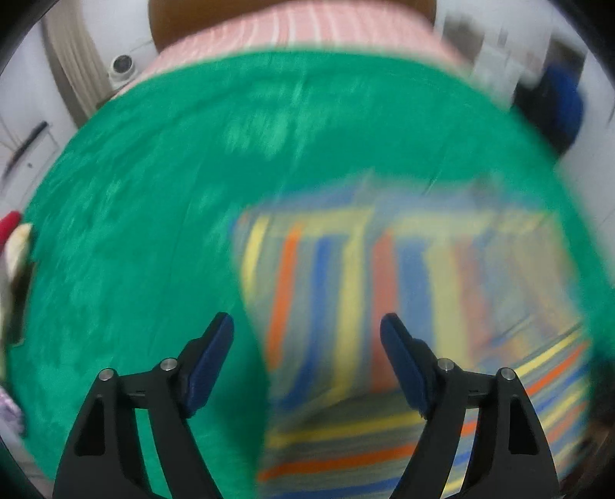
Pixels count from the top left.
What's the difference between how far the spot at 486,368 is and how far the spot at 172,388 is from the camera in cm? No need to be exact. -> 7 cm
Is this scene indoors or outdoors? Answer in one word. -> Indoors
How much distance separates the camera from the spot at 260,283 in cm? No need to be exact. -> 18 cm
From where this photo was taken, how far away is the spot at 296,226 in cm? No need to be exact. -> 20 cm
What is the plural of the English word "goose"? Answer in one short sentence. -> The plural of "goose" is "geese".
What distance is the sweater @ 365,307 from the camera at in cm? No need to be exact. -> 17 cm
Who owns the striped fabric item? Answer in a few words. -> Can't tell from the photo.
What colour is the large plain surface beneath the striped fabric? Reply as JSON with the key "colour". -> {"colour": "green"}
